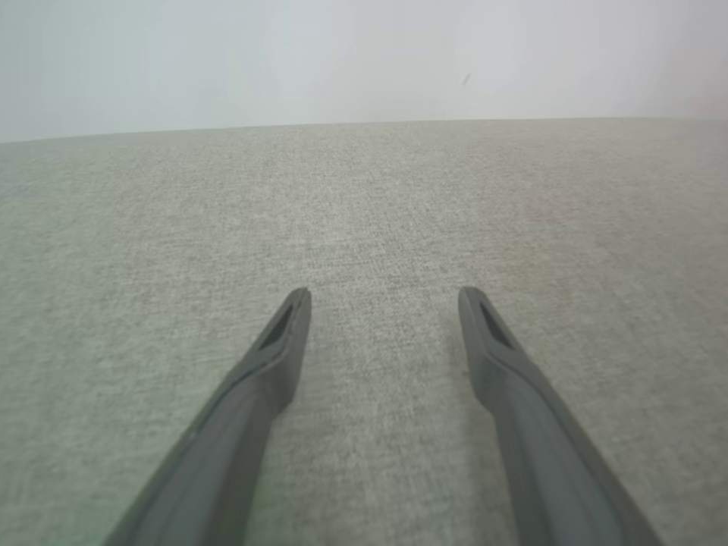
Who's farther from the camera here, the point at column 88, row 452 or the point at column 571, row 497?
The point at column 88, row 452.
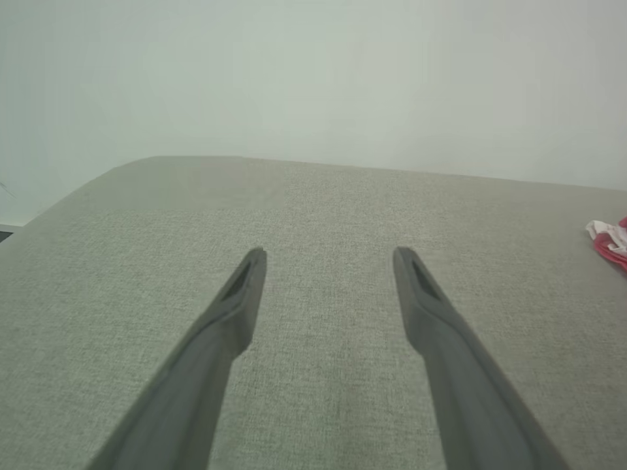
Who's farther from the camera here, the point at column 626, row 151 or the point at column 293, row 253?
The point at column 626, row 151.
